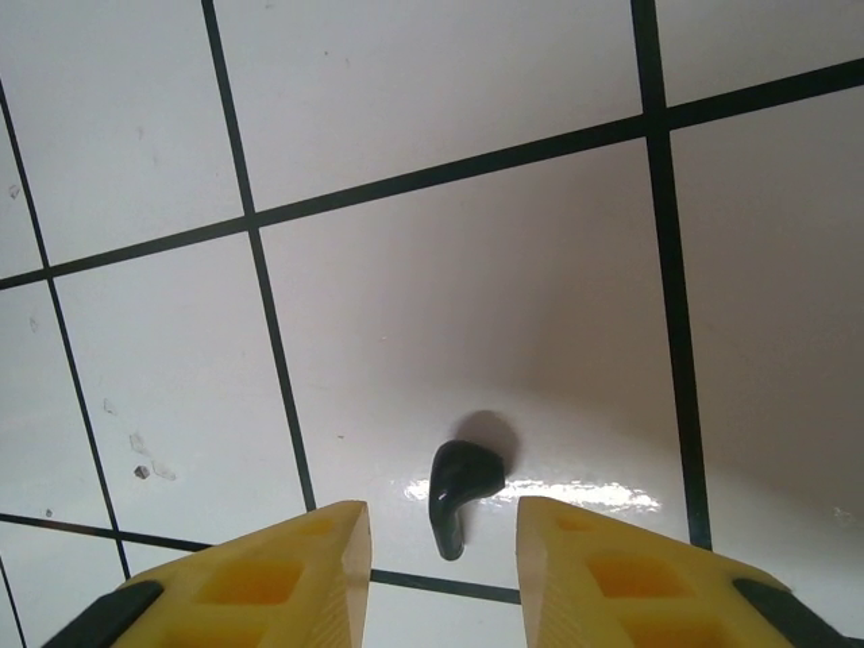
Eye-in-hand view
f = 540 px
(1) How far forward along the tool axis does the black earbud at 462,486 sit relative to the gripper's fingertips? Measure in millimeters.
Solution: 20
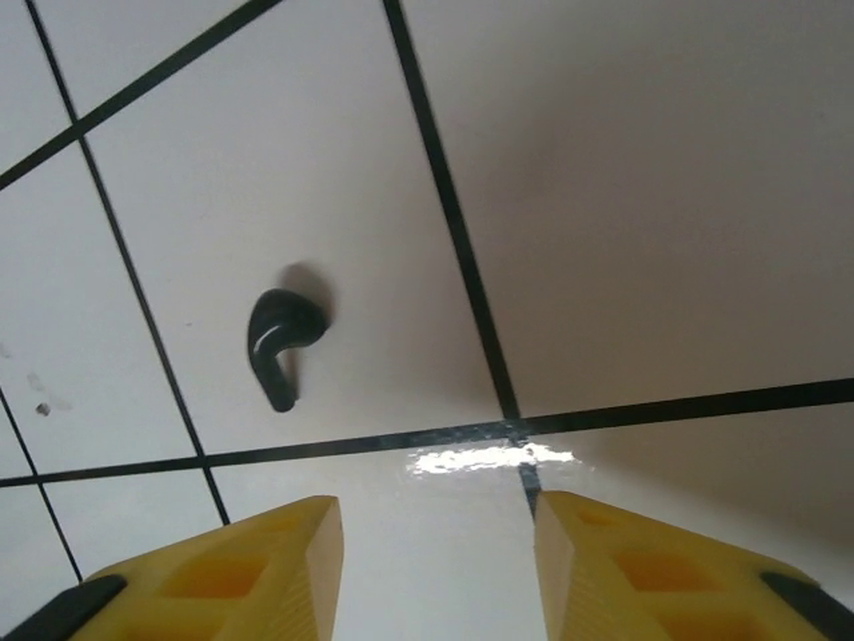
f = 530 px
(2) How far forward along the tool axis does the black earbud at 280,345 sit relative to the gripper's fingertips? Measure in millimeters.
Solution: 37
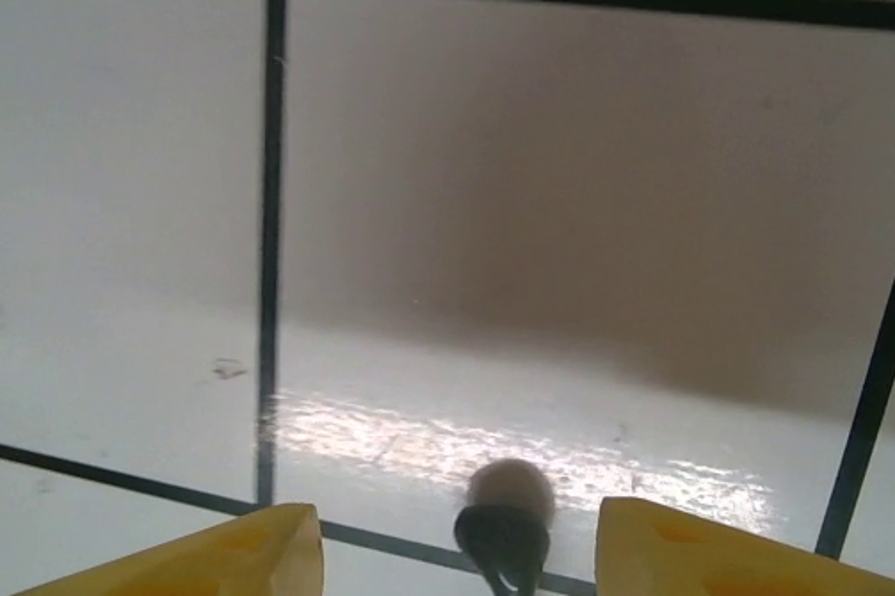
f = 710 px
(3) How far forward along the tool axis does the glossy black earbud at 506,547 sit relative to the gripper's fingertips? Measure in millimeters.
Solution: 19
